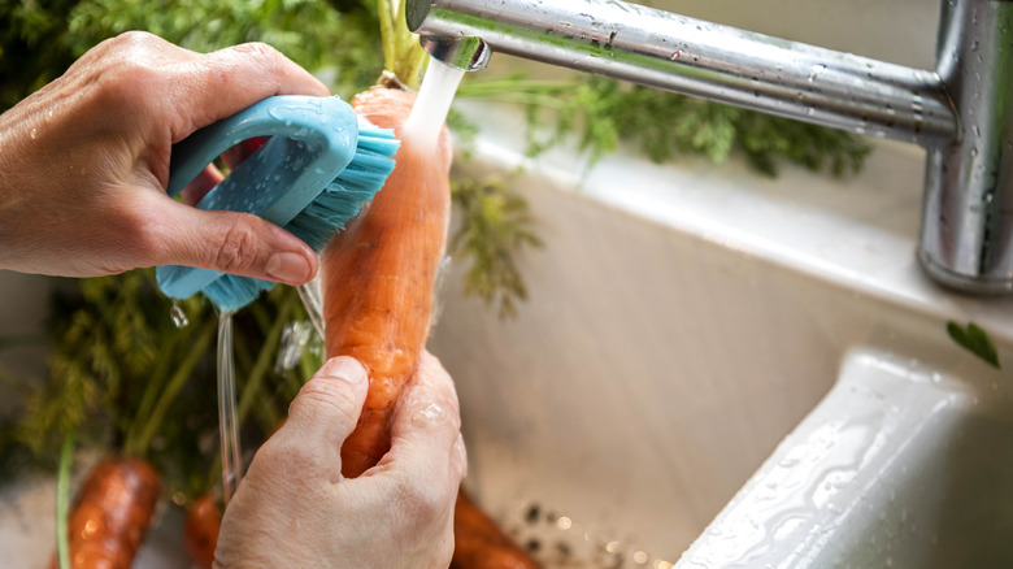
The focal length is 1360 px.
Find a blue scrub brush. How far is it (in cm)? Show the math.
Pixel: (281, 181)
Opposite edges: (156, 277), (364, 121)
Size in pixels = √((364 − 156)² + (277 − 121)²) = 260 px
Physical size ≈ 10.7 cm
Depth = focal length × physical size ÷ size in pixels = 1360 × 10.7 ÷ 260 = 56.0 cm
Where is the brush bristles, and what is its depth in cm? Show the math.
Pixel: (322, 212)
Opposite edges: (221, 308), (398, 142)
Size in pixels = √((398 − 221)² + (308 − 142)²) = 243 px
Physical size ≈ 10.4 cm
Depth = focal length × physical size ÷ size in pixels = 1360 × 10.4 ÷ 243 = 58.2 cm
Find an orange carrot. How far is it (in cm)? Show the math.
Pixel: (387, 276)
Opposite edges: (356, 474), (411, 96)
Size in pixels = √((411 − 356)² + (474 − 96)²) = 382 px
Physical size ≈ 17.3 cm
Depth = focal length × physical size ÷ size in pixels = 1360 × 17.3 ÷ 382 = 61.6 cm
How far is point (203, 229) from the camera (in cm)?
54.2
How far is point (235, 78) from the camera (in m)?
0.539
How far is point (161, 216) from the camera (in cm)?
53.7
